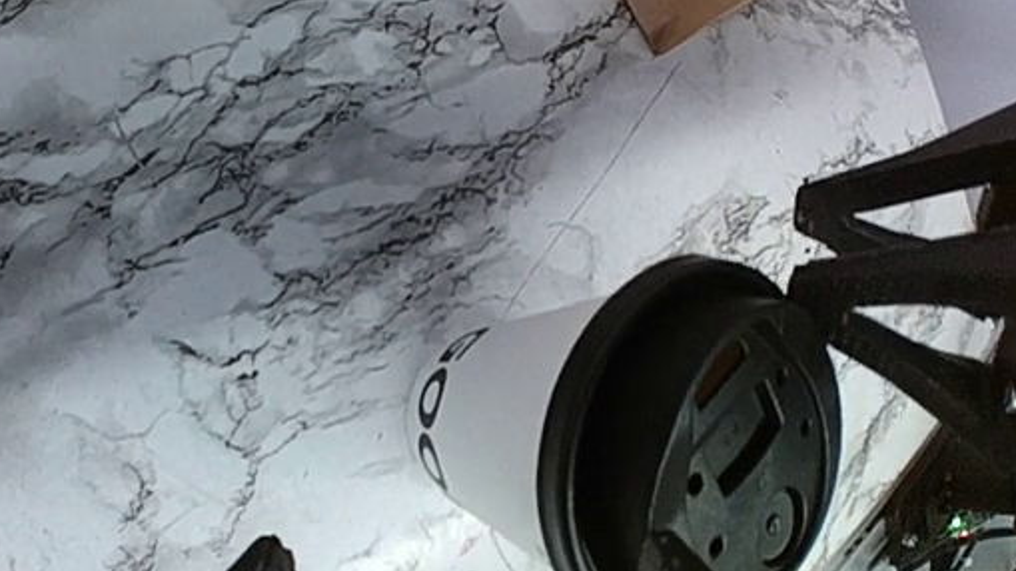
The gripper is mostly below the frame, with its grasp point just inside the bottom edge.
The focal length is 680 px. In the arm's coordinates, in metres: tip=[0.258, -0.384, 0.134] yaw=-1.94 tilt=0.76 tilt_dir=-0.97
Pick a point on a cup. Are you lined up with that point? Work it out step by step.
Cup: at (667, 404)
Spot straight below the gripper: (282, 447)
Offset right in the image ≈ 0.045 m
Offset up in the image ≈ 0.022 m
Image right, in the arm's axes = (cos(yaw), sin(yaw)) = (cos(-1.94), sin(-1.94)) = (-0.361, -0.933)
Image up, in the arm's axes = (-sin(yaw), cos(yaw)) = (0.933, -0.361)
Move = offset right * image right + offset up * image up = 0.045 * (-0.361, -0.933) + 0.022 * (0.933, -0.361) = (0.004, -0.050) m
New position = tip + move = (0.258, -0.384) + (0.004, -0.050) = (0.262, -0.434) m
Distance to move = sqrt(0.004^2 + (-0.050)^2) = 0.050 m
Lined up (within 0.02 m)? 0.050 >= 0.02, so no
